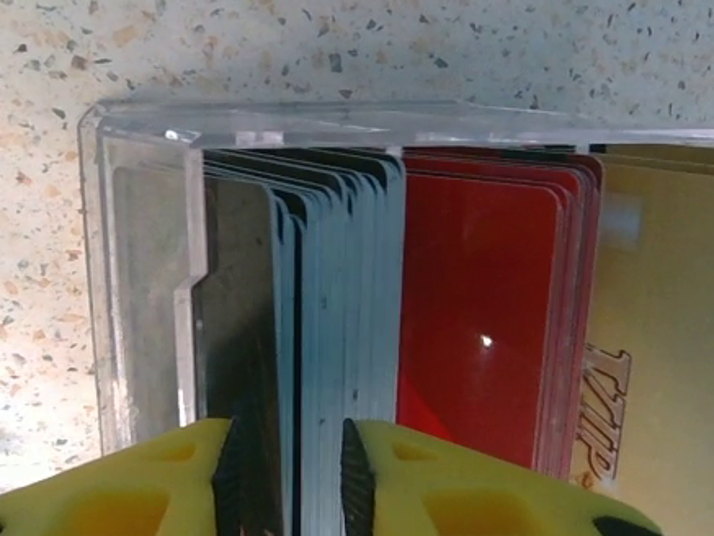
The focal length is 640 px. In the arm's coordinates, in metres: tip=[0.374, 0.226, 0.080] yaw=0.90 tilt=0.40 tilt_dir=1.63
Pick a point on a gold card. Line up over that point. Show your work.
Gold card: at (693, 316)
Where the gripper would land: (277, 424)
Error right in the image: about 0.064 m
Error up in the image: about 0.016 m
Image right, in the arm's axes = (cos(yaw), sin(yaw)) = (cos(0.90), sin(0.90)) = (0.622, 0.783)
Image up, in the arm's axes = (-sin(yaw), cos(yaw)) = (-0.783, 0.622)
Move = error right * image right + error up * image up = 0.064 * (0.622, 0.783) + 0.016 * (-0.783, 0.622) = (0.027, 0.060) m
Goal = tip + move = (0.374, 0.226) + (0.027, 0.060) = (0.401, 0.286) m
Length of the move = sqrt(0.027^2 + 0.060^2) = 0.066 m
Lined up before the move (within 0.02 m)? 0.066 >= 0.02, so no
